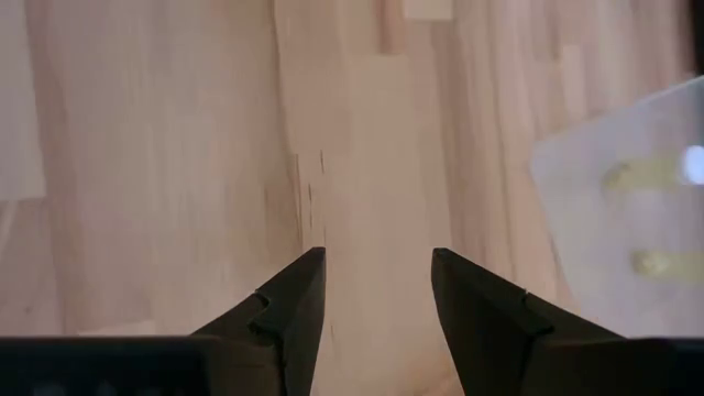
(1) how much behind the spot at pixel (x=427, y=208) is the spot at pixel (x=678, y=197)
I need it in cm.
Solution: 6.7 centimeters.
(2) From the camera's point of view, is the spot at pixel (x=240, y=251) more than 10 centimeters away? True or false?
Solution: True.
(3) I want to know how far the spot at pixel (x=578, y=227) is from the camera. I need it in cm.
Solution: 29.4 centimeters.
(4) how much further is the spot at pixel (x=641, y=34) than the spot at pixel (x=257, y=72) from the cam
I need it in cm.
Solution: 9.0 centimeters.
